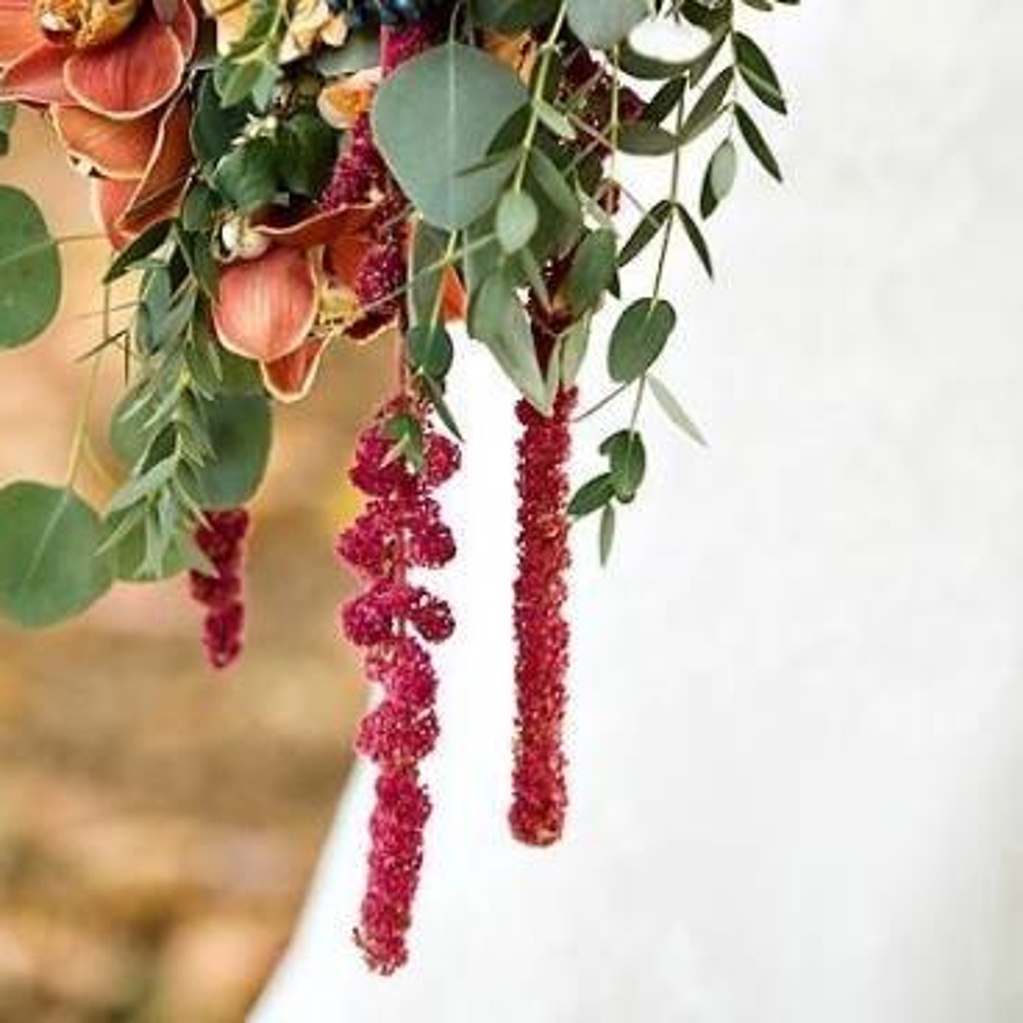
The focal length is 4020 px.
- the peach orchid petal at (162, 173) distance from viewpoint: 1.49 m
- true length of the peach orchid petal at (162, 173): 0.05 m
- larger_object the orange orchid bloom at (304, 296) vs the round eucalyptus leaf at (446, 129): the orange orchid bloom
- viewer distance to the hanging amaranth tassel at (390, 551): 1.41 m
- measured distance the textured red flower spike at (549, 546) to the hanging amaranth tassel at (390, 551): 0.06 m
